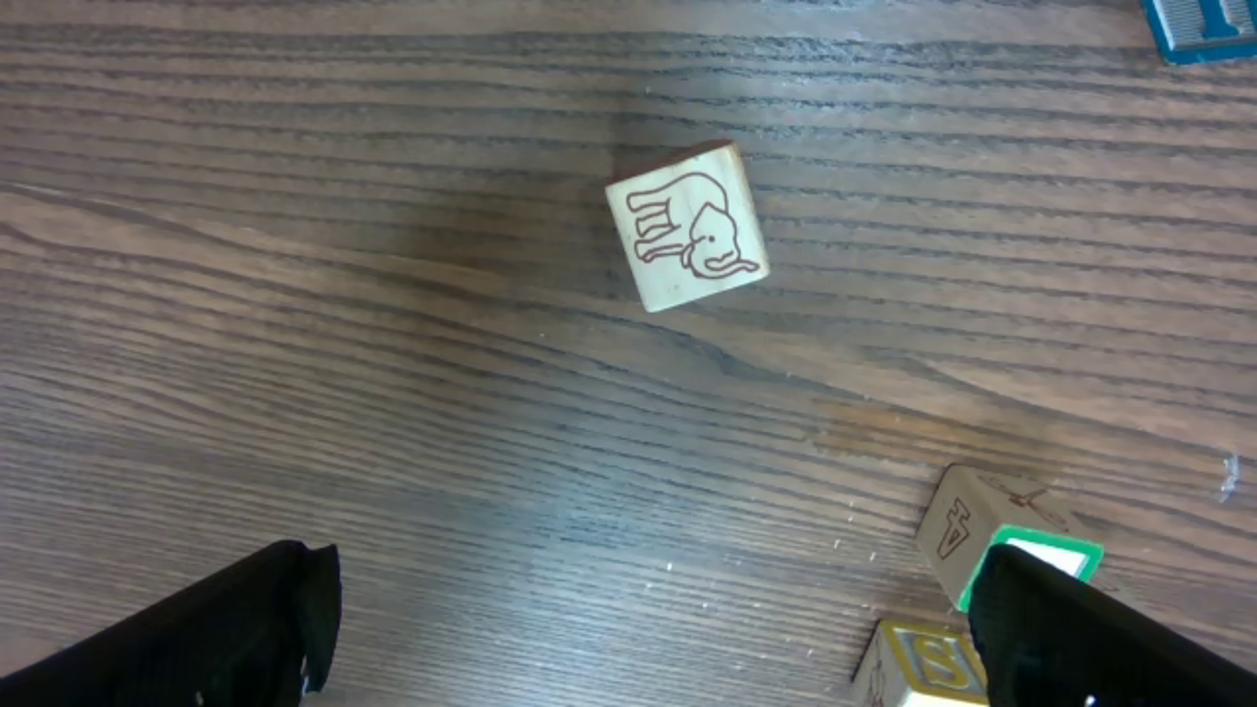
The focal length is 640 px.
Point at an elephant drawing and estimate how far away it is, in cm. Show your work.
Position in the image: (692, 234)
Edge pixels: (635, 252), (731, 218)
Apparent span = sqrt((731 - 635)^2 + (252 - 218)^2) = 102 px
Physical span ≈ 2.2 cm
Distance = focal length * physical span / apparent span = 640 * 2.2 / 102 = 13.8 cm
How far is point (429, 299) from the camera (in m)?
0.178
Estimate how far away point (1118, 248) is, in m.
0.169
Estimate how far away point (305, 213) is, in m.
0.171
